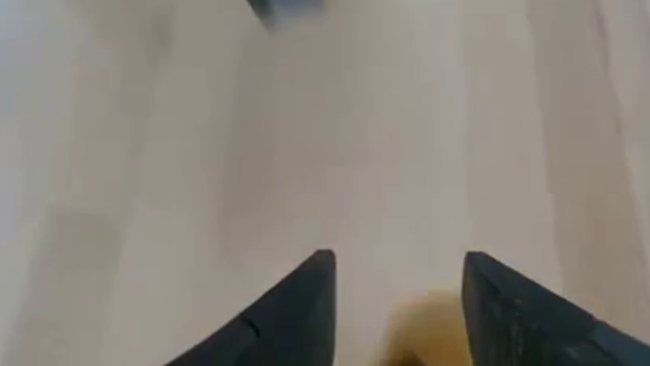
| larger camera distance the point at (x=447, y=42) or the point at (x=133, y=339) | point at (x=447, y=42) |
